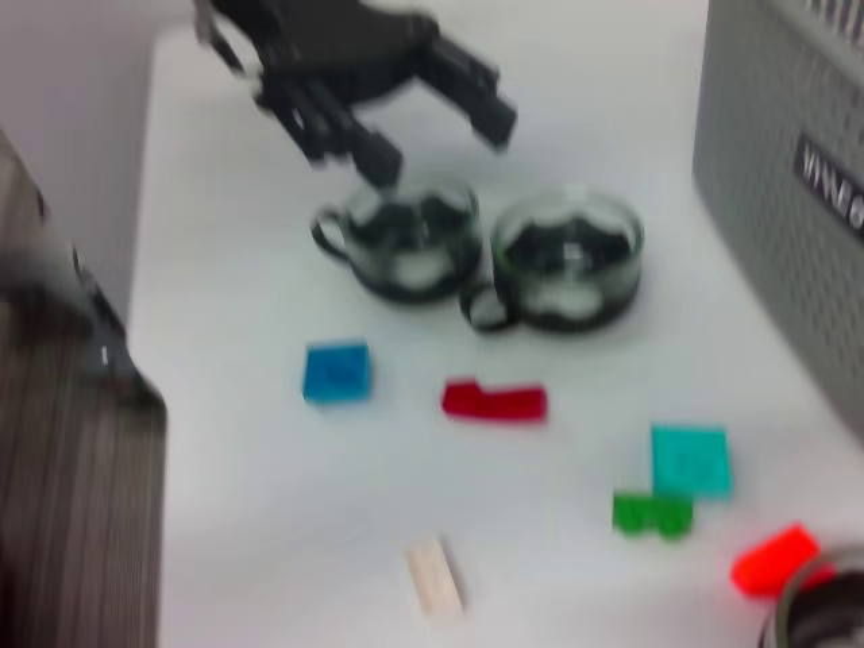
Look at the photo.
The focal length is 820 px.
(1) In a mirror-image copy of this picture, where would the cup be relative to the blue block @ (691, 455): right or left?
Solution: Right.
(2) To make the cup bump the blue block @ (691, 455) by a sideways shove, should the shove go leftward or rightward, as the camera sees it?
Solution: Rightward.
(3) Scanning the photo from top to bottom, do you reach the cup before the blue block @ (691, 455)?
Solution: Yes.
